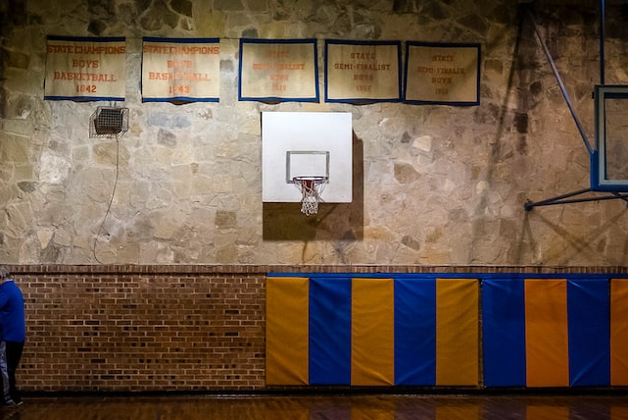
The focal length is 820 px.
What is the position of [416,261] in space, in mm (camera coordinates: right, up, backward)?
(1285, -643, -10284)

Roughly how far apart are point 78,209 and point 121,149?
2.93 feet

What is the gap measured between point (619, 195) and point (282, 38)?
451 centimetres

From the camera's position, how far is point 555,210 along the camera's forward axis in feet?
34.5

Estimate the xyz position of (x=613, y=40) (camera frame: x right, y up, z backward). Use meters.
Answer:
(3.92, 2.21, -10.82)

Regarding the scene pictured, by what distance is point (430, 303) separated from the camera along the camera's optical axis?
10168mm

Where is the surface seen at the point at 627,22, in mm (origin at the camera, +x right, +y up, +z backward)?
(4102, 2454, -10842)

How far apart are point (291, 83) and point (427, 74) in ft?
5.72

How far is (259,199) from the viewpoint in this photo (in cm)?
1014

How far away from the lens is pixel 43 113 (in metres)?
10.0

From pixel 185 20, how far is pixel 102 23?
103 centimetres

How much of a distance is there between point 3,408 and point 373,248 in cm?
464

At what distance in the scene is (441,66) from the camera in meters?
10.5

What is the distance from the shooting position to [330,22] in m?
10.4

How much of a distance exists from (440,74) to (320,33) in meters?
1.60

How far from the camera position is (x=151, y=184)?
10.0 m

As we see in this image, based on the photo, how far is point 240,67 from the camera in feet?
33.7

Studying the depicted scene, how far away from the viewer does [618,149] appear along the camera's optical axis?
10611mm
